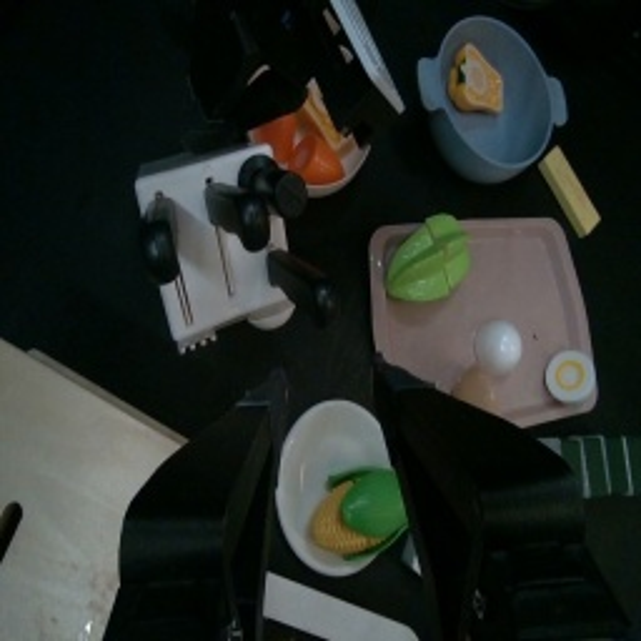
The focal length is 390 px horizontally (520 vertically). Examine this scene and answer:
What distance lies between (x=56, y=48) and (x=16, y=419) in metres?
0.258

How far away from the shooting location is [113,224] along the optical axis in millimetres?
306

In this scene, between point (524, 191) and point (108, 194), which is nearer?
point (108, 194)

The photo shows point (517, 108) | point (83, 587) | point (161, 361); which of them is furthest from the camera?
point (517, 108)

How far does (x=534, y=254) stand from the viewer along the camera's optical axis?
402 millimetres

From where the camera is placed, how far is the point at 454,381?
1.157 ft

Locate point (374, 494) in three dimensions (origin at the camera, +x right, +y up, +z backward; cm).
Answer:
(3.8, -9.2, -28.1)

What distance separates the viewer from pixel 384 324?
0.343 m

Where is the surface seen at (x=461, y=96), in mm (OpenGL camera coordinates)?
(138, 168, -385)

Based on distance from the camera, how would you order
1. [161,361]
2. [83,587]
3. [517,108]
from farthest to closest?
[517,108]
[161,361]
[83,587]

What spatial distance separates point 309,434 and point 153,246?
0.189 metres

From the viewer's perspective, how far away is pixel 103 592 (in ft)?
0.581

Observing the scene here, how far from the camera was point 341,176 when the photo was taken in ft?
1.120

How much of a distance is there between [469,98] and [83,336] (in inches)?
14.89

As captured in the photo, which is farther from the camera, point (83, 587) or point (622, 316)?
point (622, 316)

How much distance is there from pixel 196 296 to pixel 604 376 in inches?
15.86

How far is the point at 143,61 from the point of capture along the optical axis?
336 millimetres

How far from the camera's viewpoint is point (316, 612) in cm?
26.7

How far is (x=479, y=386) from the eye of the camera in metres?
0.338

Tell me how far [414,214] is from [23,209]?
32.5 centimetres

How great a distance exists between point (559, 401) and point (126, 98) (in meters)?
0.440

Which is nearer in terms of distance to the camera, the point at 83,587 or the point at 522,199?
the point at 83,587

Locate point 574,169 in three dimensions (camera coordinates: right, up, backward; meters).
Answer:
(0.284, 0.130, -0.437)
